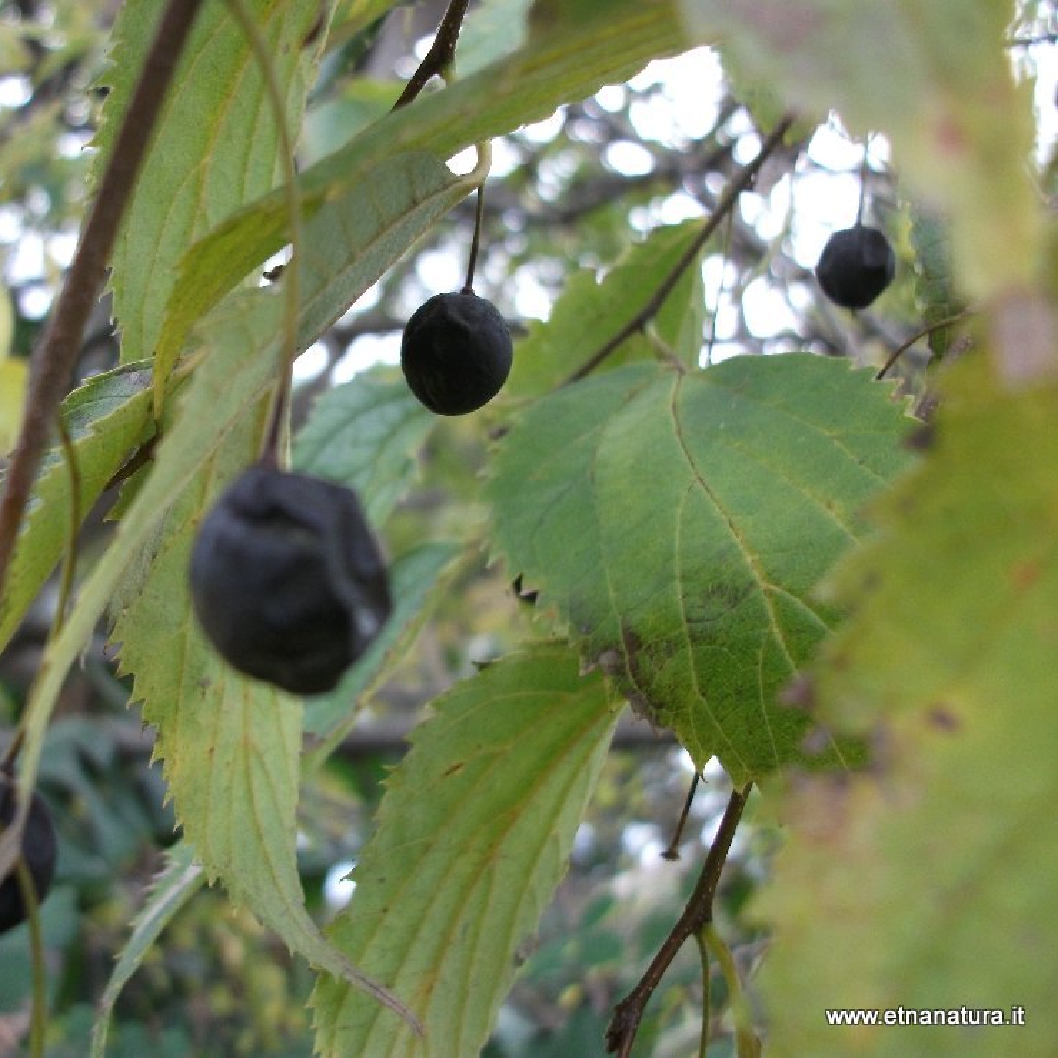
The picture puts the elongated narrow leaf at pixel (35, 558) at a depth of 10.9cm.
The green leaf at pixel (188, 676) appears at a camera distance of 12.4cm.
The real width of the black fruit on stem at pixel (288, 581) is roughly 0.9cm.
